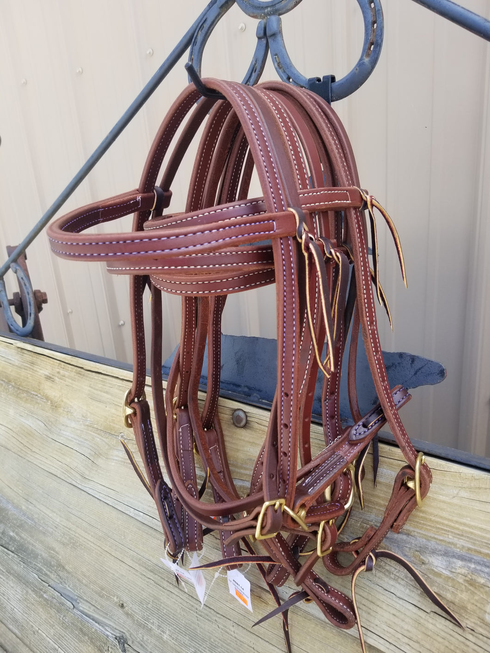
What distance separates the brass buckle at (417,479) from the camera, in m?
From where the picture was taken, the brass buckle at (417,479) is about 0.435 m away.
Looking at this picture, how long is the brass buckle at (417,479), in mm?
The longest measurement of the brass buckle at (417,479) is around 45 mm.
